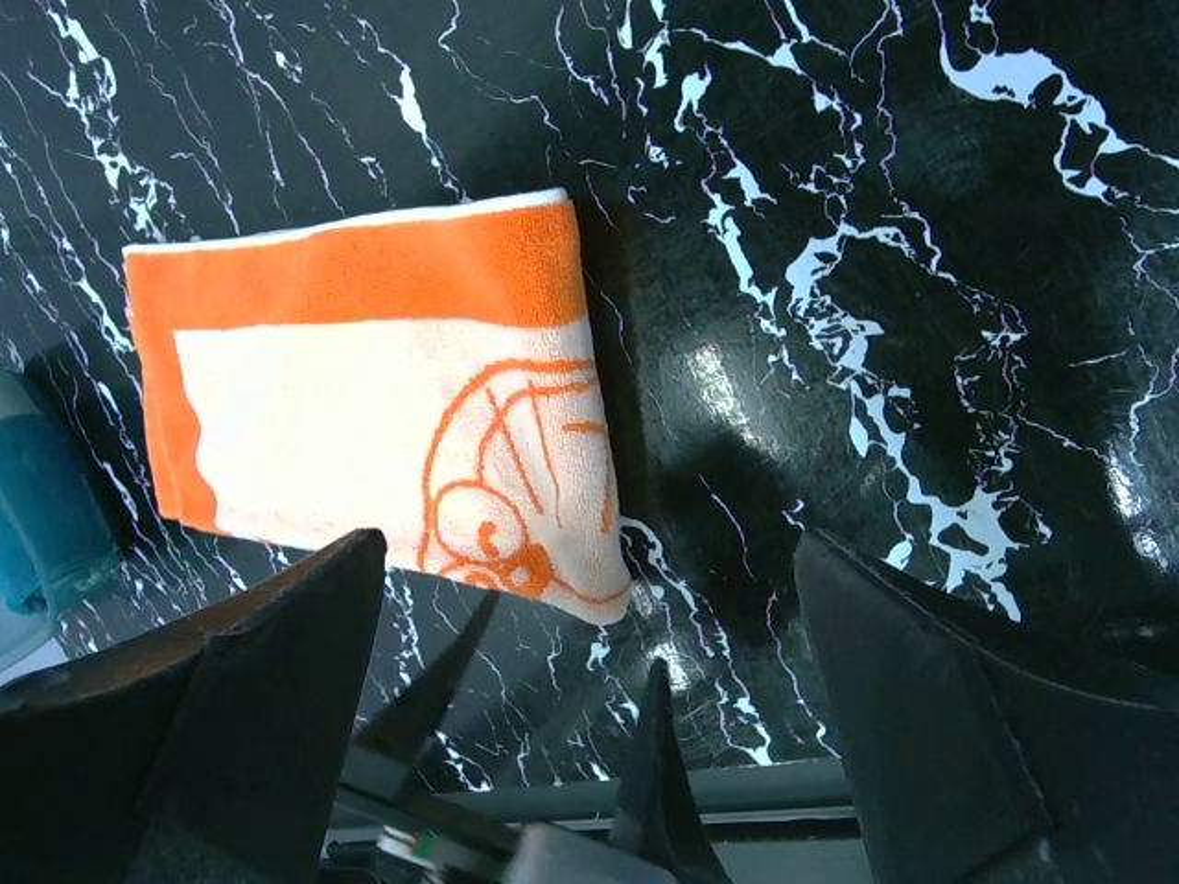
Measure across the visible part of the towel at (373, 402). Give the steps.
True size: about 17.9 cm
Edge pixels: (349, 220), (395, 565)
Apparent size = sqrt((395 - 349)^2 + (565 - 220)^2) = 348 px
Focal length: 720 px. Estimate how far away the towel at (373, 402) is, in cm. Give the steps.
Depth = focal length * true size / apparent size = 720 * 17.9 / 348 = 37.0 cm
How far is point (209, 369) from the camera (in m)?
0.426
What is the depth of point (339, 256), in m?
0.349
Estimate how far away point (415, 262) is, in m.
0.328
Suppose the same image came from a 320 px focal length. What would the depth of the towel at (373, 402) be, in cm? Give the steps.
Depth = focal length * true size / apparent size = 320 * 17.9 / 348 = 16.5 cm
